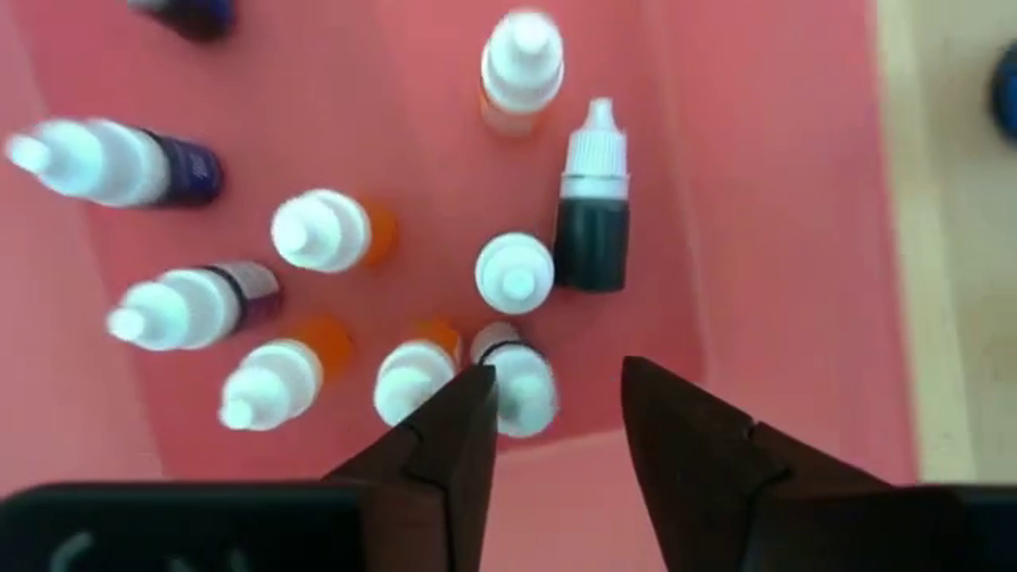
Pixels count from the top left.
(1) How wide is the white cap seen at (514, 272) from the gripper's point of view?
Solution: It's about 1.7 cm across.
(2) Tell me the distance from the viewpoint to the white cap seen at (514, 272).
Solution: 11.0 cm, roughly.
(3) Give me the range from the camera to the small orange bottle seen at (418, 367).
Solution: Close to 11.3 cm.
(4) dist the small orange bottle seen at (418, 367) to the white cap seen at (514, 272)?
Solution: It's about 3.0 cm.
